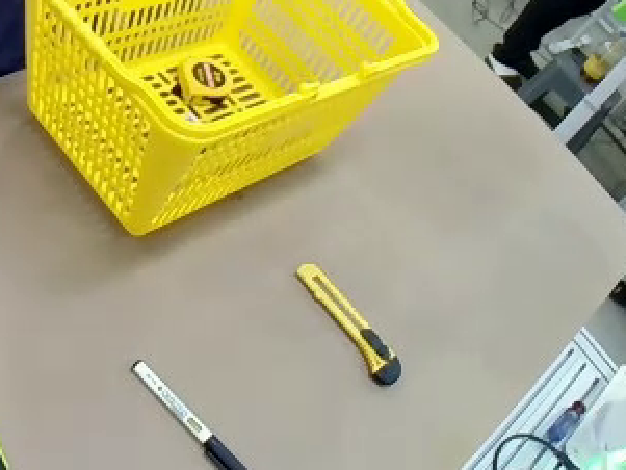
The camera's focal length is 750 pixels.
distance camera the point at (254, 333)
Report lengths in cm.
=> 68.2 centimeters
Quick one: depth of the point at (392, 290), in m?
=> 0.788 meters
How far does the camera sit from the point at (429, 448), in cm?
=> 69.0 centimeters
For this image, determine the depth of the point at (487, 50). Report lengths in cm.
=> 340.3 centimeters
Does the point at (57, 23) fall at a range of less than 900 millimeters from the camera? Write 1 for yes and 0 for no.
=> 1
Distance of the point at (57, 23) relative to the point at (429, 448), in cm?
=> 50.6 centimeters
